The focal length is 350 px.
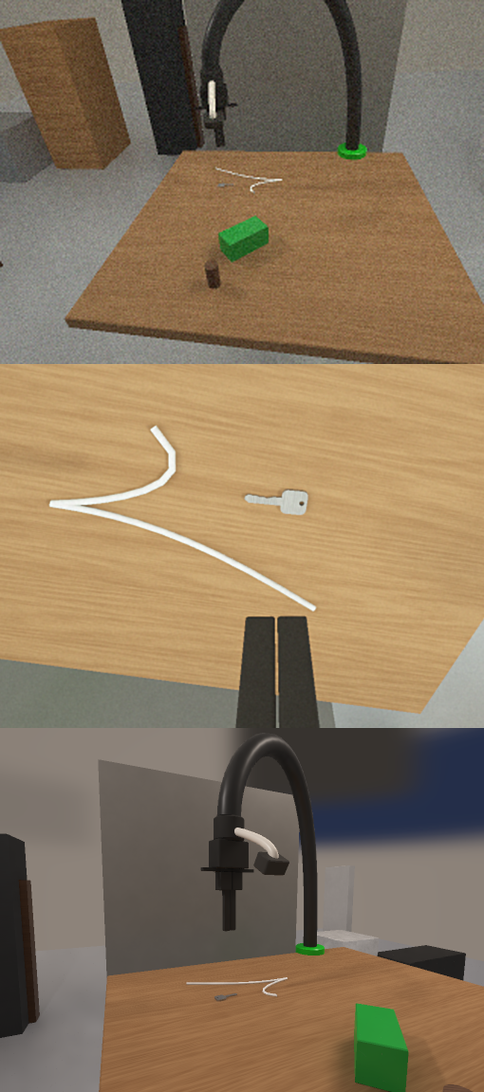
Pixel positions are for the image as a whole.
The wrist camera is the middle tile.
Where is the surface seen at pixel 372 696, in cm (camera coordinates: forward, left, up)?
(36.7, -13.9, -15.8)

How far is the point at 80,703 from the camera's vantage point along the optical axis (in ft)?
2.121

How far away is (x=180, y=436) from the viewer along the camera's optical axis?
0.771ft

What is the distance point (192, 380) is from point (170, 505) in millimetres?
90

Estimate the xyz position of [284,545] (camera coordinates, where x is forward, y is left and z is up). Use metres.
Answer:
(0.275, -0.034, 0.001)

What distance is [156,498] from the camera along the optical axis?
0.859 ft

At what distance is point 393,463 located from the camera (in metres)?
0.232

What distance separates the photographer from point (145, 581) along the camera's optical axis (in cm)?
30.6

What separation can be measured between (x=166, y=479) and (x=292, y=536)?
10.3cm

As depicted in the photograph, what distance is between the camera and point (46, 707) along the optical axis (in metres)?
0.634

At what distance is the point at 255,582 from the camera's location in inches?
11.71

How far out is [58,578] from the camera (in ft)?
1.020

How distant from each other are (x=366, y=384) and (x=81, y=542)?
24.0cm

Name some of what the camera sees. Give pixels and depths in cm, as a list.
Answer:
- key (283,501): 25.1 cm
